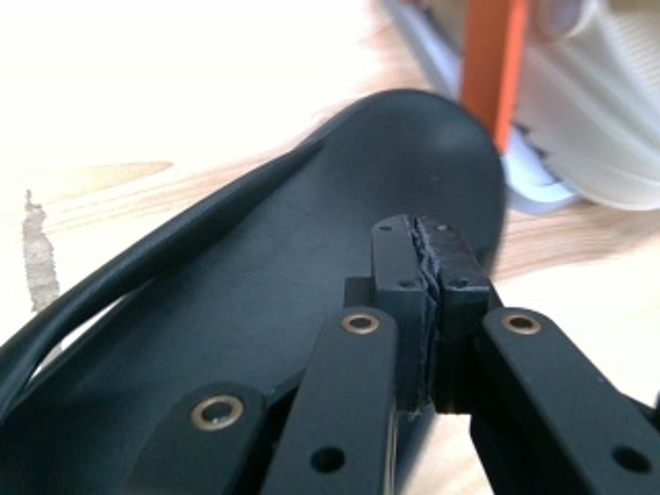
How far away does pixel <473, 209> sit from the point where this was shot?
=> around 20.8 cm
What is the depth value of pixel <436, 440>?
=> around 16.6 cm
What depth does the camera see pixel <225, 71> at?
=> around 22.0 cm
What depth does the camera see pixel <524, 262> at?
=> around 20.6 cm
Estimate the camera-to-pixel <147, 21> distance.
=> around 22.4 cm
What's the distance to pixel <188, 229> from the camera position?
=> around 17.1 cm
